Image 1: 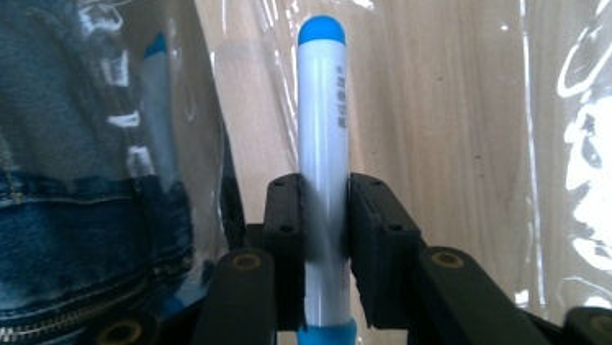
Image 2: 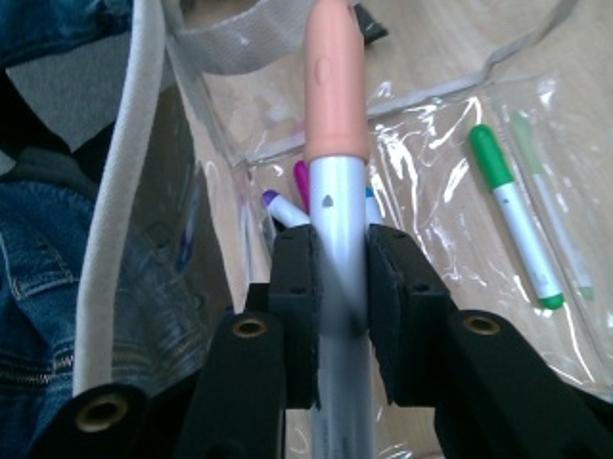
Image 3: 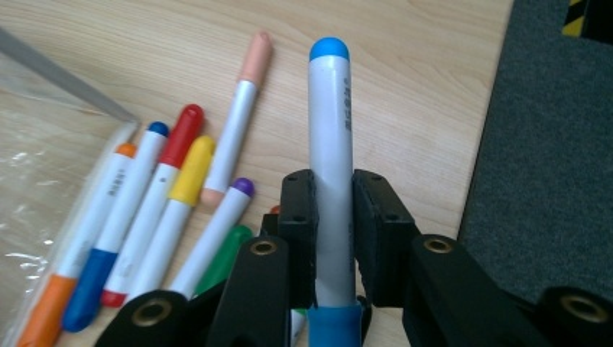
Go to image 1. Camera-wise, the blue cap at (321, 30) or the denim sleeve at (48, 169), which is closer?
blue cap

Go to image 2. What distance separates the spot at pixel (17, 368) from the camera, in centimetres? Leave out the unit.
23.7

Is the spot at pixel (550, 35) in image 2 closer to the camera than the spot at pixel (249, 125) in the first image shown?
no

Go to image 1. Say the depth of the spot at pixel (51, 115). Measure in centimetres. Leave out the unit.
18.0

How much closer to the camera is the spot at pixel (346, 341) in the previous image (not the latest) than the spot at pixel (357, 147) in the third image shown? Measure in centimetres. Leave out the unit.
11.7

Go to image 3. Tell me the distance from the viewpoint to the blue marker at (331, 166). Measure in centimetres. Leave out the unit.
10.7

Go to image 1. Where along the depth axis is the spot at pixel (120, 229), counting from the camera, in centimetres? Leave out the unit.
18.4

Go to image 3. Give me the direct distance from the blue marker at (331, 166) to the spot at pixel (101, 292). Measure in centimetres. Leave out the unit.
17.0

